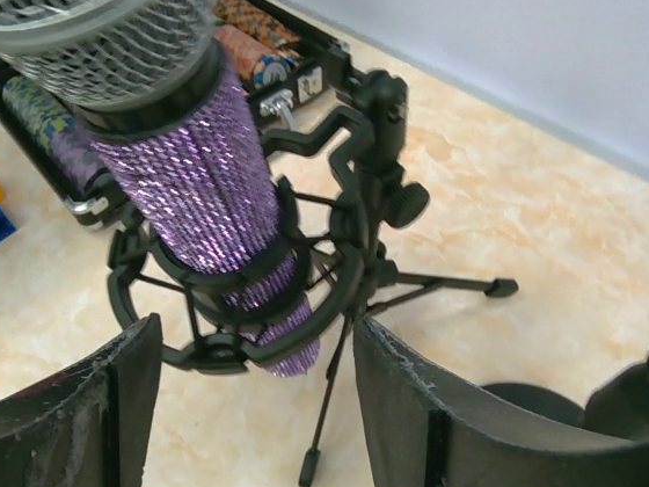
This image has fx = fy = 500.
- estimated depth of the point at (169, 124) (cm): 10.9
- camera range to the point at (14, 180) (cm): 43.5
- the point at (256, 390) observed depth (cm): 32.4
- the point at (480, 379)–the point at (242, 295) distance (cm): 22.0
